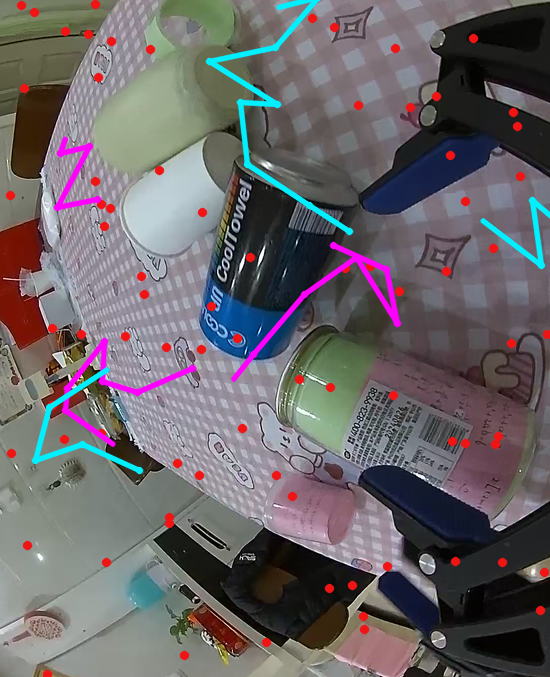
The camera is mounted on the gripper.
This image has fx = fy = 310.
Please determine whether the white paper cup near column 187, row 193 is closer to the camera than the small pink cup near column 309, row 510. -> yes
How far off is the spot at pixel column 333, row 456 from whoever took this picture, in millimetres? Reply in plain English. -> About 263 mm.
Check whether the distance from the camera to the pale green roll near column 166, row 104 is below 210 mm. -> yes
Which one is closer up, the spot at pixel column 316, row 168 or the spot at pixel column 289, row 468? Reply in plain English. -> The spot at pixel column 316, row 168, by the look of it.
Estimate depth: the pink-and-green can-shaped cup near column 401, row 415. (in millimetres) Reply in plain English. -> The pink-and-green can-shaped cup near column 401, row 415 sits about 129 mm away.
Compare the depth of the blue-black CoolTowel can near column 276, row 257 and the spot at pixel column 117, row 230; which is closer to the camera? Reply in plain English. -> The closer one is the blue-black CoolTowel can near column 276, row 257.
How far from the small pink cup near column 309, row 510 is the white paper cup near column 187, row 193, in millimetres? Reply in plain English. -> 261 mm or so.
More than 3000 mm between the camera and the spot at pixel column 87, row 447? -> no
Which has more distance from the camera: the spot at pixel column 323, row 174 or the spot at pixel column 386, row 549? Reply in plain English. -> The more distant is the spot at pixel column 386, row 549.
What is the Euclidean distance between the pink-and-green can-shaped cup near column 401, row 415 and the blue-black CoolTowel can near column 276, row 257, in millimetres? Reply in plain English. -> About 91 mm apart.
